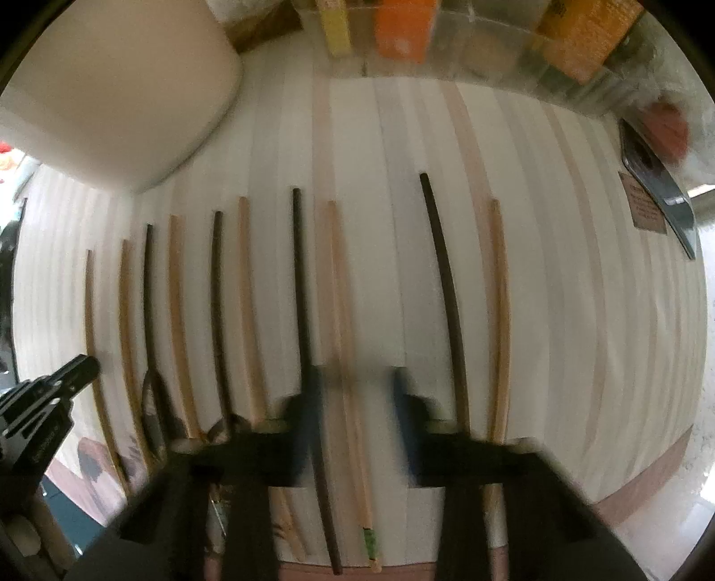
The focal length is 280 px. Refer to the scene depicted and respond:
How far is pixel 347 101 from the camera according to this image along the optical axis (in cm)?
12.1

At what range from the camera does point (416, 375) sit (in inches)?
4.57

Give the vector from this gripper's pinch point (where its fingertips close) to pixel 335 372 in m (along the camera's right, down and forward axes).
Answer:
(-0.010, -0.006, -0.012)

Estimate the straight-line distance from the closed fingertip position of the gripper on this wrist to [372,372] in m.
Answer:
0.015

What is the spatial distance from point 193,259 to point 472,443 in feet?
0.478

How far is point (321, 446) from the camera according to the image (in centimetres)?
11.6

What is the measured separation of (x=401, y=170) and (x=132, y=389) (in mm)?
198

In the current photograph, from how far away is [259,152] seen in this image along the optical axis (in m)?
0.123

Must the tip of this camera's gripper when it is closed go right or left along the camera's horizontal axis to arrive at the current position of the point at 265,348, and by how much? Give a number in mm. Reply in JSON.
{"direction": "left", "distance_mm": 43}

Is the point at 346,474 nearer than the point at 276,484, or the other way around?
the point at 276,484

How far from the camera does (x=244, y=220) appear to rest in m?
0.123

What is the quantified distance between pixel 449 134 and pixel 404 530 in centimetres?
21.2

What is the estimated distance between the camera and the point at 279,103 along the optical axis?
123 mm

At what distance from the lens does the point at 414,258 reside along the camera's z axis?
0.118 meters

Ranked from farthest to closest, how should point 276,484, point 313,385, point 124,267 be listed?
point 124,267
point 313,385
point 276,484

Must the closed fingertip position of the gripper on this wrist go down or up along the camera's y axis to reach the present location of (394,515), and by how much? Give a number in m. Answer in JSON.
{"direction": "down", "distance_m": 0.074}

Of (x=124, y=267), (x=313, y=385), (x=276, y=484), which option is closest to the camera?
(x=276, y=484)

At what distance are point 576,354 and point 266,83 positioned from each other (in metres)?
0.239

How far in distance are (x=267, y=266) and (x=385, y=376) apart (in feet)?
0.239

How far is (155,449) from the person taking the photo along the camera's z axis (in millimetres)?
121

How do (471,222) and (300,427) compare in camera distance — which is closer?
(300,427)

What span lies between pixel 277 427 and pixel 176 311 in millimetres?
91

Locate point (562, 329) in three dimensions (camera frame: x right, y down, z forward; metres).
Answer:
(0.104, 0.013, 0.111)

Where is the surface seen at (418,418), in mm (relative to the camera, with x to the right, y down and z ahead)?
(20, 37, 81)

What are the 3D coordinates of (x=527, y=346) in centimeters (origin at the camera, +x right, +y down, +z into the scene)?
(8.1, 2.1, 11.2)

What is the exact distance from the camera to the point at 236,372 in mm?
121
